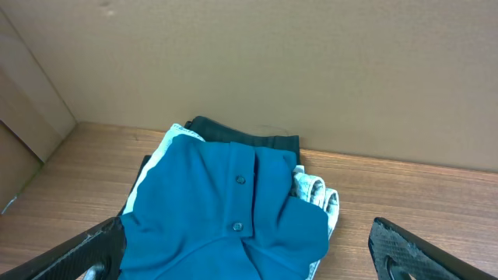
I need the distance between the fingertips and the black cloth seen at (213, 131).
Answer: ~37.0cm
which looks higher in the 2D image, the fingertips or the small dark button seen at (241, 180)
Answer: The small dark button seen at (241, 180)
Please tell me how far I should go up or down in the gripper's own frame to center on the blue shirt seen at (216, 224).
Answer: 13.5cm down
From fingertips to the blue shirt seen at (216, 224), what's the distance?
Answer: ~19.9cm
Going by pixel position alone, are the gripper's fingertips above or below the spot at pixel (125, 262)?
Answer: Above
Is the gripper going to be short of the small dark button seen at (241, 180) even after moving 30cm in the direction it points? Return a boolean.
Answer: False
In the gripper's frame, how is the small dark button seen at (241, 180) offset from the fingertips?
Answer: 1.0cm left, 11.6cm down, 19.9cm forward
